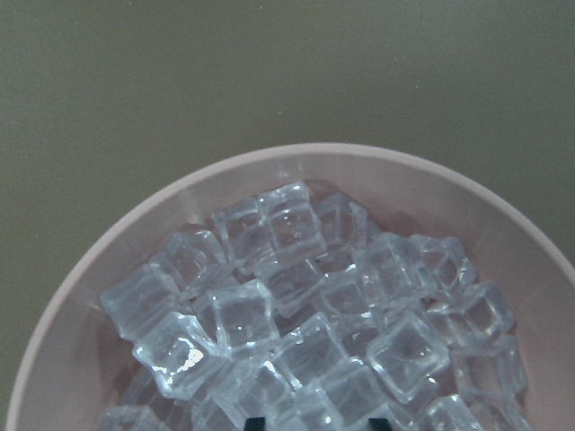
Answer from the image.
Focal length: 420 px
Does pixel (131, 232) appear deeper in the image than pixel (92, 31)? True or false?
false
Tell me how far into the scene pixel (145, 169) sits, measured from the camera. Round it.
0.23 m
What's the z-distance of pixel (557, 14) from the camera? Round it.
0.24 m
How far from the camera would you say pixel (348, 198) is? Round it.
0.16 m
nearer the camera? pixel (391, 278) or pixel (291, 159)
pixel (291, 159)
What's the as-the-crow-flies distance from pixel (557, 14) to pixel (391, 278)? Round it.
0.20 m
